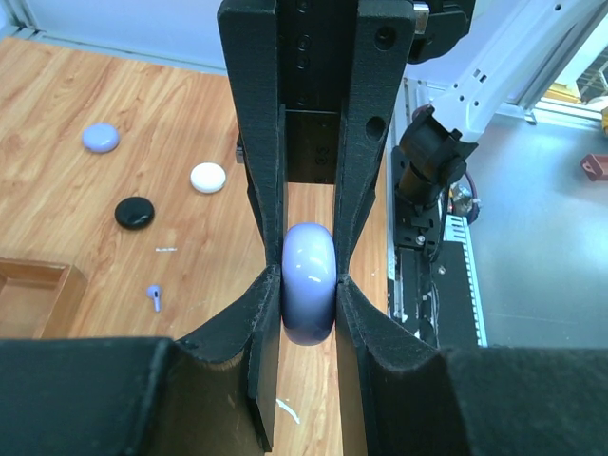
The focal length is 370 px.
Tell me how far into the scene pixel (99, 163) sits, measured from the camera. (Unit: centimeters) About 53.9 centimeters from the camera.
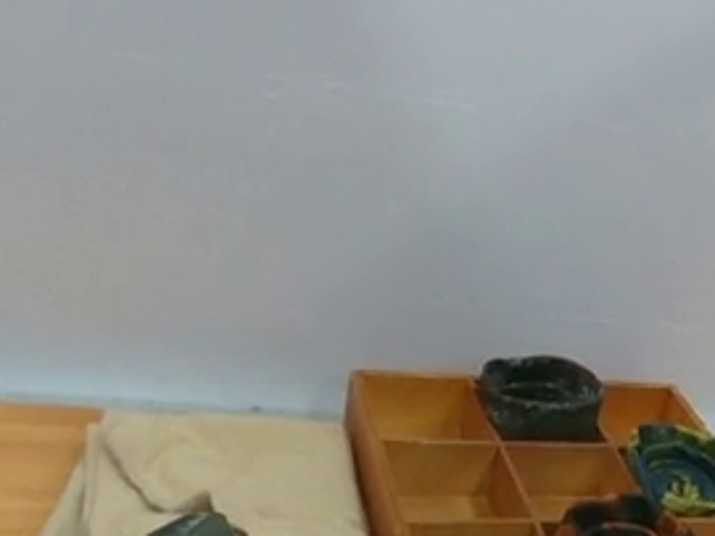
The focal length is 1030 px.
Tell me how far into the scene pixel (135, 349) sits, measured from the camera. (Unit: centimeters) About 76.8 centimeters from the camera.
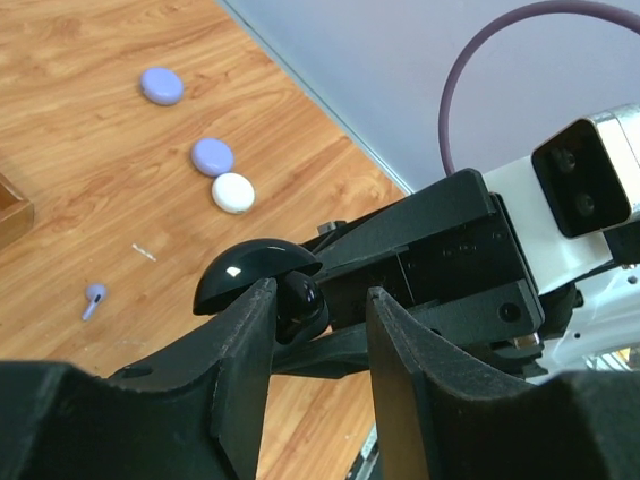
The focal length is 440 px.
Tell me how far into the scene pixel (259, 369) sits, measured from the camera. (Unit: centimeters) About 11.7 centimeters from the camera.
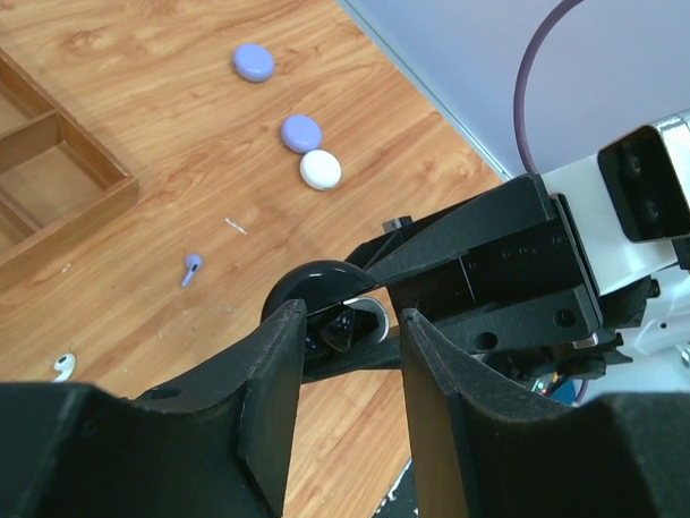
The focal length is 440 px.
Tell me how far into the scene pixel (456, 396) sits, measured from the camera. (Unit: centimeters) About 7.4 centimeters from the camera.
